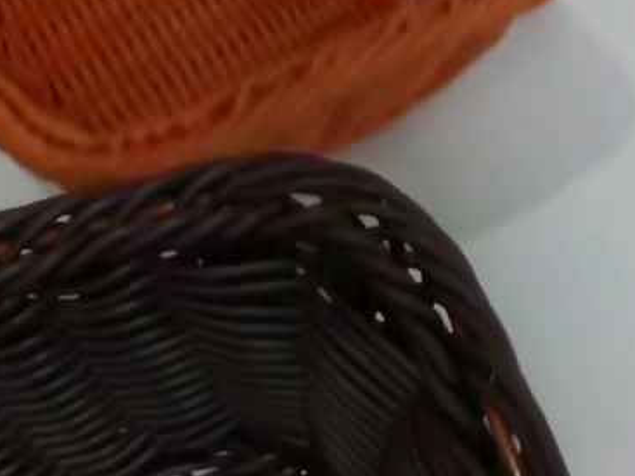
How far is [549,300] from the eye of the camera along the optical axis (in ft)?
1.108

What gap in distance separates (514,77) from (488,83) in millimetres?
10

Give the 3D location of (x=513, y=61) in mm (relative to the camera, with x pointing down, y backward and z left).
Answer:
(-64, -384, -71)

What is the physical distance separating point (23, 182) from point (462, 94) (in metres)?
0.158

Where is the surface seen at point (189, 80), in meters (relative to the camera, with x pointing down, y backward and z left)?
(-0.054, -0.355, 0.044)

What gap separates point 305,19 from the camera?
37.4cm

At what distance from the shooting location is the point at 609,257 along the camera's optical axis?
34.8 cm

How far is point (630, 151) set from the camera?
370mm

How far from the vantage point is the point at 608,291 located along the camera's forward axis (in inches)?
13.48

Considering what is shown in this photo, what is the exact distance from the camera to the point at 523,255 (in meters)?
0.345

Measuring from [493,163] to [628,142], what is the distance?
4.9 centimetres

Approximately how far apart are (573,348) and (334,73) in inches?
4.69

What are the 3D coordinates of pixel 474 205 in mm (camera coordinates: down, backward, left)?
(-11, -354, -52)

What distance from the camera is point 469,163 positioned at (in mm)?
363

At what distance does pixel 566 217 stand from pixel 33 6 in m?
0.199

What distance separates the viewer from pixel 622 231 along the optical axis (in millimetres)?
354

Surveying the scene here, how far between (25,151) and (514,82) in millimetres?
194

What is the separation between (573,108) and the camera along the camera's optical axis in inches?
14.87
